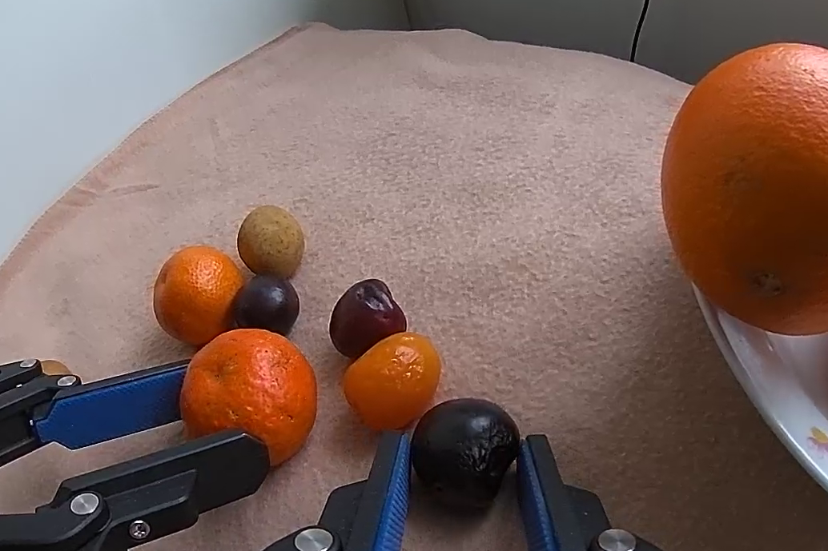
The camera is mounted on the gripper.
The dark wrinkled plum, as compared with the large orange at <788, 191>, is found further to the left in the image.
The vertical direction in the picture that takes the large orange at <788, 191> to the dark wrinkled plum is down.
the large orange at <788, 191> is the destination; in depth from the camera, the dark wrinkled plum goes closer
